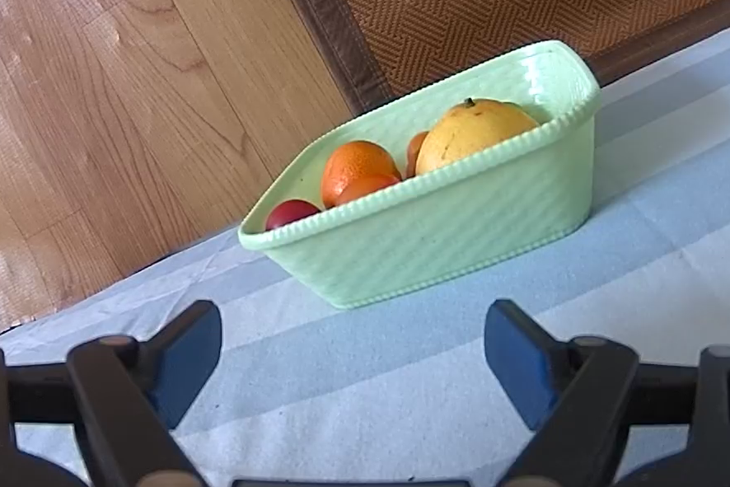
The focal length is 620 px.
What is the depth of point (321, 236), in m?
0.25
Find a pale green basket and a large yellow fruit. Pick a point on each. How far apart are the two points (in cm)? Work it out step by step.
Pale green basket: at (521, 193), depth ≈ 23.0 cm
Large yellow fruit: at (471, 126), depth ≈ 24.8 cm
Offset across the image ≈ 3.1 cm
Depth offset = 24.8 - 23.0 = 1.8 cm
Total distance = sqrt(offset across the image^2 + depth offset^2) = sqrt(3.1^2 + 1.8^2) = 3.6 cm
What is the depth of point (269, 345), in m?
0.28
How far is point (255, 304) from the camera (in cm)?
33.4
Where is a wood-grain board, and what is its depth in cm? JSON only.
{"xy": [14, 59], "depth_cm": 50.8}
